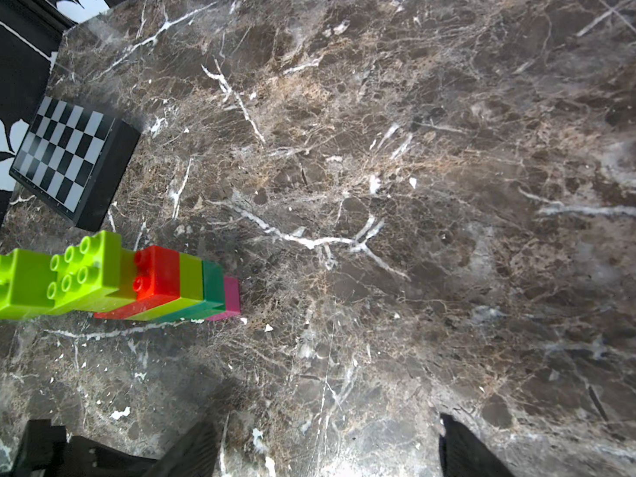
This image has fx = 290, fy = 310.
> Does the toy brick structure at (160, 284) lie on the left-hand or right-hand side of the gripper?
Left
